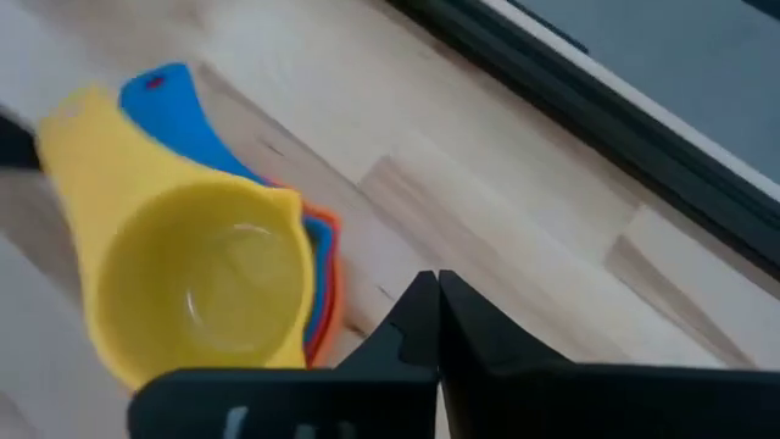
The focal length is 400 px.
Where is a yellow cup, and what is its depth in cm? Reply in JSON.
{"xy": [193, 249], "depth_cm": 13.8}
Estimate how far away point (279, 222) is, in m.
0.137
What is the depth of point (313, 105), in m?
0.211
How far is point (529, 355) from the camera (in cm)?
6.2
